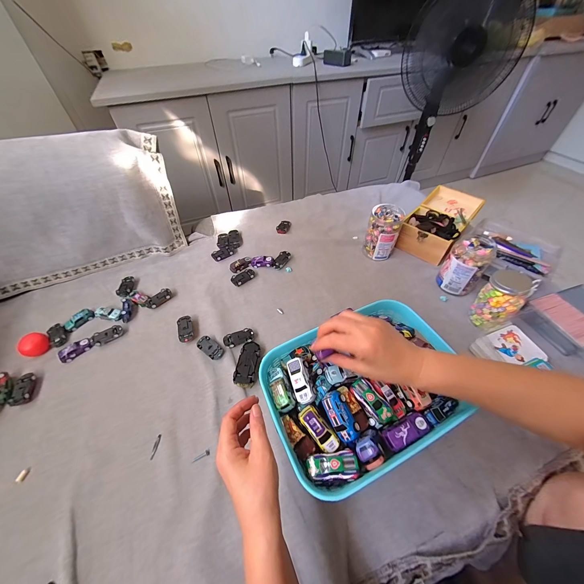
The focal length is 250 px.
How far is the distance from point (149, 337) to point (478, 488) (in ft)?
2.22

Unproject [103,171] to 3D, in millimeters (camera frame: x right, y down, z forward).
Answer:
(-438, -279, 580)

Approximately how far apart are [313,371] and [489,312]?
1.342 feet

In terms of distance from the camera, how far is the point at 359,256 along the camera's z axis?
0.73 m

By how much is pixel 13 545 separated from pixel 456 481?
0.67 metres

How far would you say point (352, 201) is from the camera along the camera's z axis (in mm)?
943

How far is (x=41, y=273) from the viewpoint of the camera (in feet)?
2.23

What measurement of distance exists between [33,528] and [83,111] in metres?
1.61

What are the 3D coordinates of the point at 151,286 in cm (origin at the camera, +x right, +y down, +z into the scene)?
(-37.7, -1.3, 67.3)

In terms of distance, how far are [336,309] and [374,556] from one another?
0.41 m

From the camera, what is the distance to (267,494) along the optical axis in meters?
0.26

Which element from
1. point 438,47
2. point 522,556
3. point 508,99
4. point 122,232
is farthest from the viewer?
point 508,99

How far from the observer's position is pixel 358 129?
52.82 inches

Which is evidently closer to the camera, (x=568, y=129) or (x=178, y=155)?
(x=178, y=155)

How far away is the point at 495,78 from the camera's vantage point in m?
1.01

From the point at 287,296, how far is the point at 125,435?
423 millimetres

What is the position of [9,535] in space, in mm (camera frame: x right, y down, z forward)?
(-421, 363, 374)

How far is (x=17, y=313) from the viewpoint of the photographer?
0.66 meters

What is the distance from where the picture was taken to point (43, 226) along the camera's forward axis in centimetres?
62.0

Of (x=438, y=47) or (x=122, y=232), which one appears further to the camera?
(x=438, y=47)

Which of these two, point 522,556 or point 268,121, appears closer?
point 522,556

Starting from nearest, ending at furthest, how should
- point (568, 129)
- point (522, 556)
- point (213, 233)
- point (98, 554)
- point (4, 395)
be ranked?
point (98, 554) < point (522, 556) < point (4, 395) < point (213, 233) < point (568, 129)

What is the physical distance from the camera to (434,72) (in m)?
1.04
